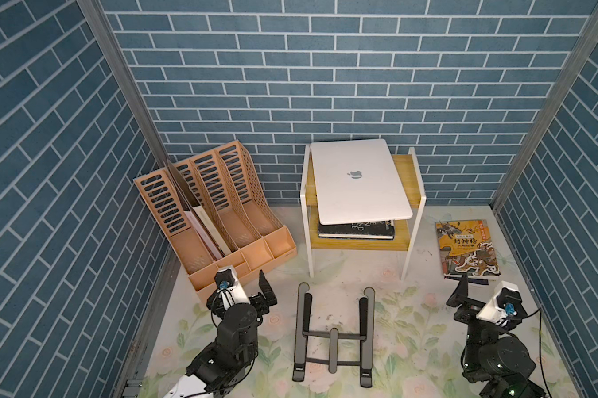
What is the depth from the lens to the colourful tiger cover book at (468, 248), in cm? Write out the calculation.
Physical size ≈ 17.5 cm
Edge pixels: (441, 250), (494, 246)
Size in the image = √((494 − 441)² + (250 − 246)²) = 53 px
Focal length ≈ 330 px
Distance from the camera = focal length × physical size / size in the image = 330 × 17.5 / 53 = 109.0 cm
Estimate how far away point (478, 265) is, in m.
1.04
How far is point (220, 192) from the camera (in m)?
1.12
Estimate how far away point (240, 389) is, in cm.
82.3
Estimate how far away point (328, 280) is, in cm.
102.7
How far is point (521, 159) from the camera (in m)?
1.09
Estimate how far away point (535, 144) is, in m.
1.04
